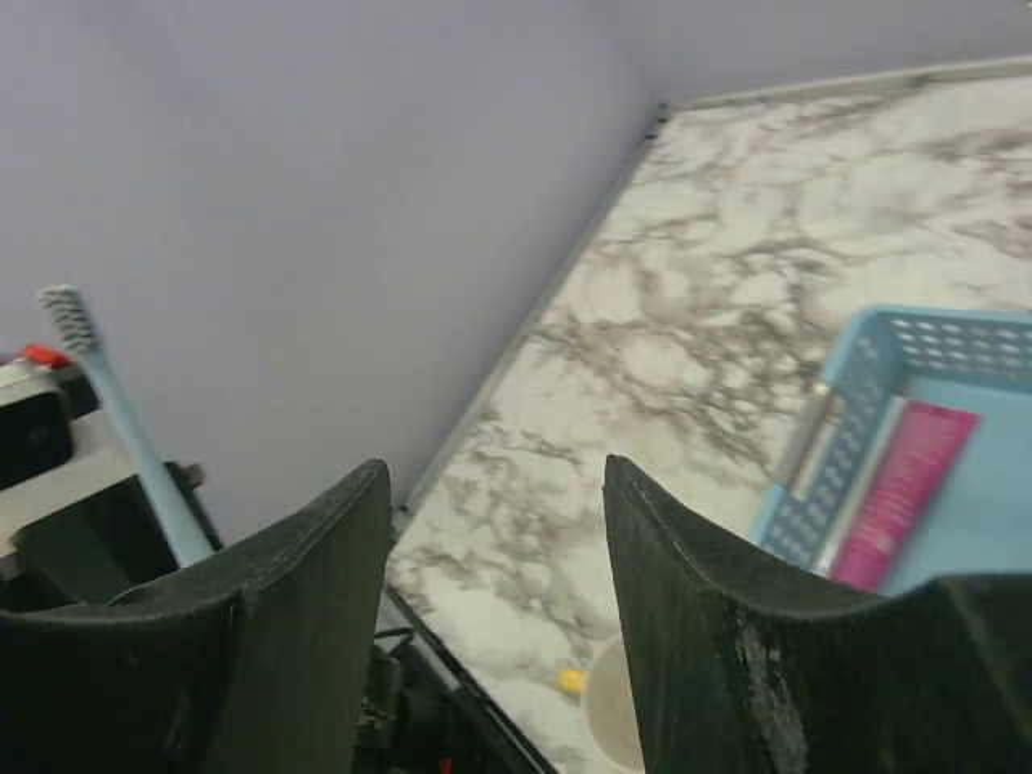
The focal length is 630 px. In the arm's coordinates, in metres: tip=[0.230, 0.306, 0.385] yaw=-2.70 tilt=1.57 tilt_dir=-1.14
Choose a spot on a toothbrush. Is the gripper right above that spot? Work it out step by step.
Toothbrush: pixel (62, 302)
Where the gripper would land: (877, 743)
Error right in the image ≈ -0.119 m
Error up in the image ≈ 0.072 m
Image right, in the arm's axes = (cos(yaw), sin(yaw)) = (cos(-2.70), sin(-2.70)) = (-0.904, -0.427)
Image up, in the arm's axes = (-sin(yaw), cos(yaw)) = (0.427, -0.904)
Move = error right * image right + error up * image up = -0.119 * (-0.904, -0.427) + 0.072 * (0.427, -0.904) = (0.138, -0.014) m
Goal = tip + move = (0.230, 0.306) + (0.138, -0.014) = (0.368, 0.292) m
Length of the move = sqrt(0.138^2 + (-0.014)^2) = 0.139 m
Lined up (within 0.02 m)? 0.139 >= 0.02, so no
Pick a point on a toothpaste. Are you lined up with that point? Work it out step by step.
Toothpaste: pixel (929, 436)
Where the gripper would land: (877, 743)
Error right in the image ≈ 0.100 m
Error up in the image ≈ 0.173 m
Image right, in the arm's axes = (cos(yaw), sin(yaw)) = (cos(-2.70), sin(-2.70)) = (-0.904, -0.427)
Image up, in the arm's axes = (-sin(yaw), cos(yaw)) = (0.427, -0.904)
Move = error right * image right + error up * image up = 0.100 * (-0.904, -0.427) + 0.173 * (0.427, -0.904) = (-0.017, -0.199) m
Goal = tip + move = (0.230, 0.306) + (-0.017, -0.199) = (0.213, 0.107) m
Length of the move = sqrt((-0.017)^2 + (-0.199)^2) = 0.200 m
Lined up (within 0.02 m)? 0.200 >= 0.02, so no
